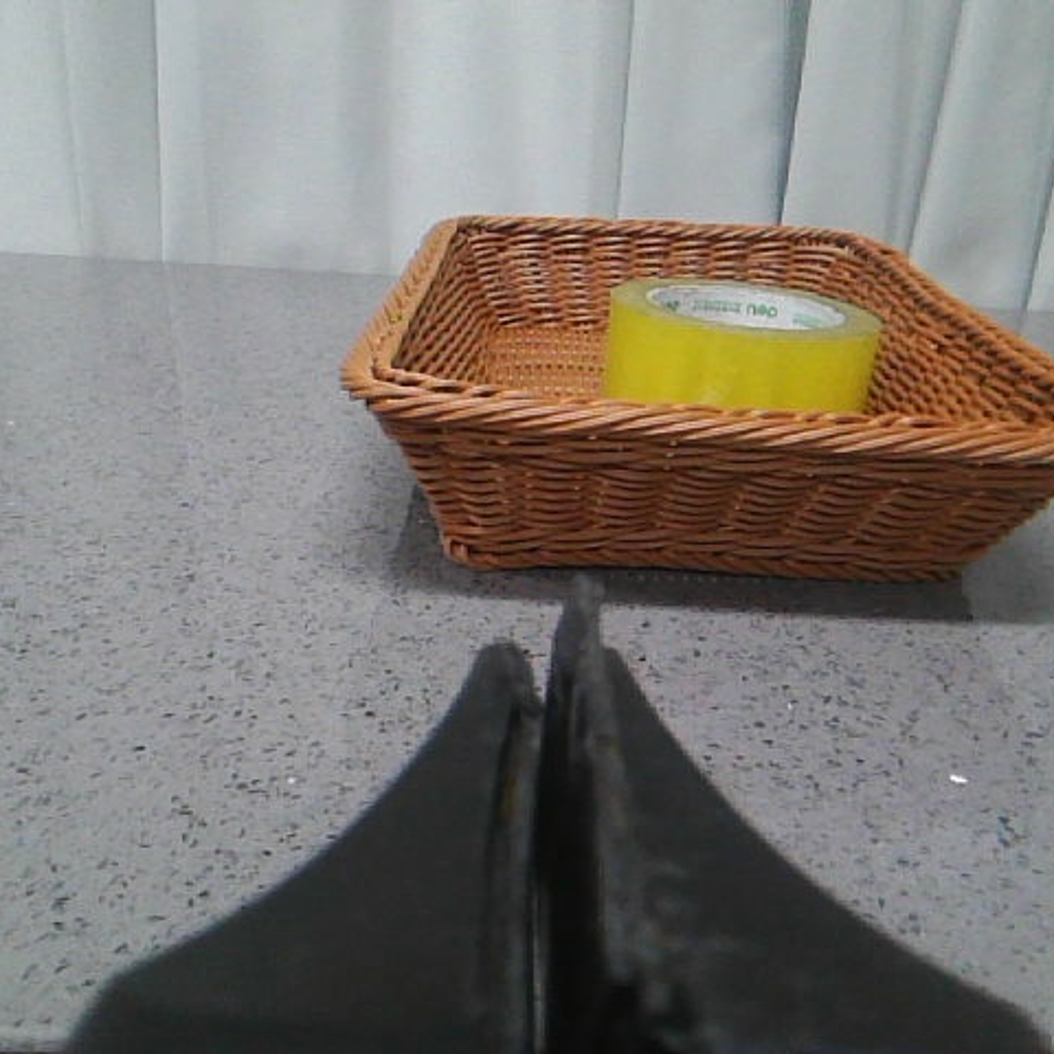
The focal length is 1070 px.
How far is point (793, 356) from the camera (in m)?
0.40
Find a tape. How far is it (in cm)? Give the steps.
Location: (736, 345)
Opposite edges: (609, 335), (874, 355)
Apparent size = sqrt((874 - 609)^2 + (355 - 335)^2) = 266 px
Real size: about 10.3 cm
Depth = focal length * real size / apparent size = 1070 * 10.3 / 266 = 41.4 cm
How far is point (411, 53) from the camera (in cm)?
71.4
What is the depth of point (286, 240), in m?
0.76
